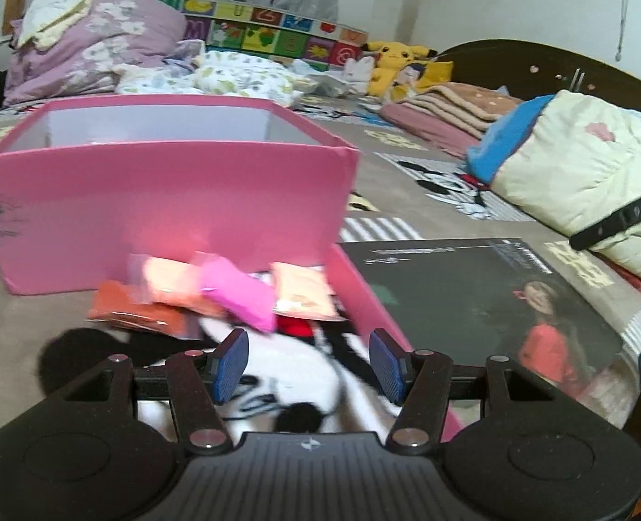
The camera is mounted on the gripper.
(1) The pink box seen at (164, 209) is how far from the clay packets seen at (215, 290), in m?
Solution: 0.064 m
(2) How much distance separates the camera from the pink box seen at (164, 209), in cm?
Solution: 20.9 cm
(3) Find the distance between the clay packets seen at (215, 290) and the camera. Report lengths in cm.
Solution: 21.0 cm
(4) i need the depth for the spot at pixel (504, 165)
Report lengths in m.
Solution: 0.657 m
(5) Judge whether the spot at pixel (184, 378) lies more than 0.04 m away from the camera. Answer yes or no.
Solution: yes
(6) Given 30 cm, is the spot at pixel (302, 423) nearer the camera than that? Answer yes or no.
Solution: yes
